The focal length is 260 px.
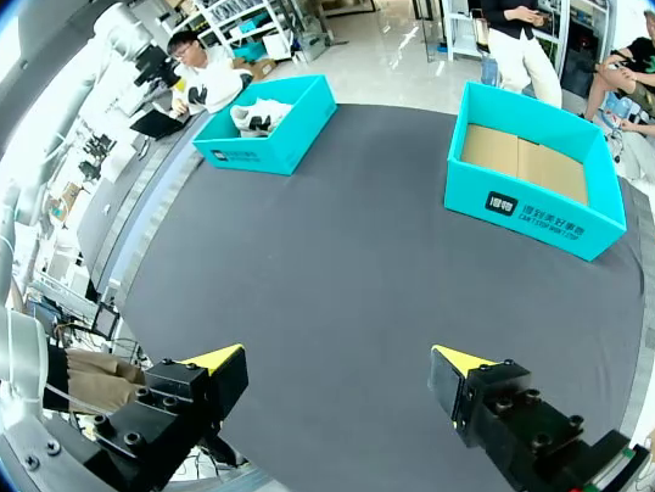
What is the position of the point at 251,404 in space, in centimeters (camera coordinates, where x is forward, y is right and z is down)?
(43.6, -16.1, 32.3)

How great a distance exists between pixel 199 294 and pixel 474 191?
0.67m

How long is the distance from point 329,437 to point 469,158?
25.68 inches

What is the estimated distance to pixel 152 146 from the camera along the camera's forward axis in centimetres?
129.4

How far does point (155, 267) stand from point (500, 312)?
3.157ft

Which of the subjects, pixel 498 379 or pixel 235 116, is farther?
pixel 235 116

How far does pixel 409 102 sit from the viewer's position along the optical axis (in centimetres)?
182.8

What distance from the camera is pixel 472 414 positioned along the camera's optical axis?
65 millimetres

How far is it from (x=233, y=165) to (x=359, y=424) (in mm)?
772

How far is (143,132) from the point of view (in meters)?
1.18

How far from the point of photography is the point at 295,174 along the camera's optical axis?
26.00 inches

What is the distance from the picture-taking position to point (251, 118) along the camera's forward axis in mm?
729

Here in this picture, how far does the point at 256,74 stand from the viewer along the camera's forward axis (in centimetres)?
287.9

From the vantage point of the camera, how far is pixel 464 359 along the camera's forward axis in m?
0.09

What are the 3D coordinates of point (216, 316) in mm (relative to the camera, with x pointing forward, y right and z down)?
(555, -268, 164)

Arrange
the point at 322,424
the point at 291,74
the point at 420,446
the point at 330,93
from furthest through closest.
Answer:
the point at 291,74 > the point at 330,93 > the point at 322,424 > the point at 420,446

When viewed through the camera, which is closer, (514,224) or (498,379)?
(498,379)

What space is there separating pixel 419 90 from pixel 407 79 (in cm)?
24.9

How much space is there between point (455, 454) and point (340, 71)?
3.13m

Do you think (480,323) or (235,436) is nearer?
(480,323)

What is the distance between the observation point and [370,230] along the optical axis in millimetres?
516

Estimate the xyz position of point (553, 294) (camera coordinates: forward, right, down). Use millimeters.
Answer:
(333, 420, 85)

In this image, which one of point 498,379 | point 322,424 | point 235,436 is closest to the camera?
point 498,379
